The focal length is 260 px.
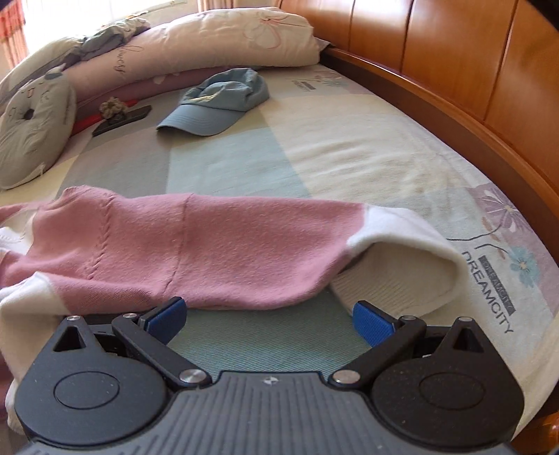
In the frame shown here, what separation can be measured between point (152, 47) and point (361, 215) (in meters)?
0.707

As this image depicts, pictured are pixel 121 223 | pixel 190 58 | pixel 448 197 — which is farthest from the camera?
pixel 190 58

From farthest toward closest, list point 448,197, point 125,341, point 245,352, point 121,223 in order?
point 448,197 → point 121,223 → point 245,352 → point 125,341

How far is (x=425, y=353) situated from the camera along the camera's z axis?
77 millimetres

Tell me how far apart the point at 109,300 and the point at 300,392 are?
8.00 inches

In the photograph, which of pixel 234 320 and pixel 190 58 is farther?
pixel 190 58

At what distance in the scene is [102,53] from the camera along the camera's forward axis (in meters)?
0.496

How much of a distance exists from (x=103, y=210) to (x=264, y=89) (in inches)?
15.95

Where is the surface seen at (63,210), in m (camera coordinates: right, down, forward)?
(-0.280, -0.042, 0.269)

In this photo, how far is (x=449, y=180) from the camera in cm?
30.6

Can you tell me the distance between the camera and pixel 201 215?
0.801ft

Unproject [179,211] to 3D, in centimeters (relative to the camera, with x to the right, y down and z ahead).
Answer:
(-9.0, -2.9, 24.6)

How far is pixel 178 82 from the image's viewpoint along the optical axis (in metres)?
0.626

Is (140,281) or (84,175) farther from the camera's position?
(84,175)

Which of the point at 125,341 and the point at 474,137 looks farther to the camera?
the point at 474,137

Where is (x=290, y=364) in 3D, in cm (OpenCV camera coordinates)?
(1.5, 9.3, 18.2)

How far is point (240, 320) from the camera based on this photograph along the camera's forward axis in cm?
20.7

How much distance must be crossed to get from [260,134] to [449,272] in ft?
1.141

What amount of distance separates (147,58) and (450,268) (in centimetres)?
78.8

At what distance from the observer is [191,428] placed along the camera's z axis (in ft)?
0.128

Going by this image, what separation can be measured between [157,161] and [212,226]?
0.728ft

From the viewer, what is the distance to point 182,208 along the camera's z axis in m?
0.246

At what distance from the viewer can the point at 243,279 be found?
0.711ft
